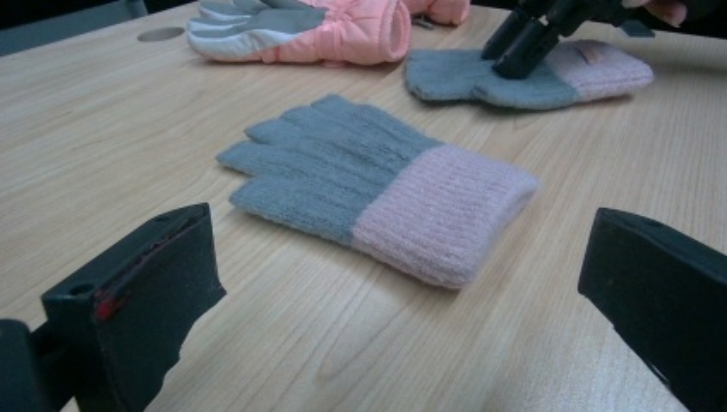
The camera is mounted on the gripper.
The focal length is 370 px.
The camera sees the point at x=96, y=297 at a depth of 54 millimetres.
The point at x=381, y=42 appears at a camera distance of 282 millimetres.
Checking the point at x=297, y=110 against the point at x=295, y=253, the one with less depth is the point at x=295, y=253.
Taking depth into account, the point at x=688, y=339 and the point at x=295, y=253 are 133 millimetres apart.
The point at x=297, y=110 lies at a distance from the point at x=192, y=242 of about 173 millimetres.
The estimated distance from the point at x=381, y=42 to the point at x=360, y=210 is 172 millimetres.
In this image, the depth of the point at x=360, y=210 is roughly 166 millimetres.
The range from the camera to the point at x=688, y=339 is 65 millimetres.
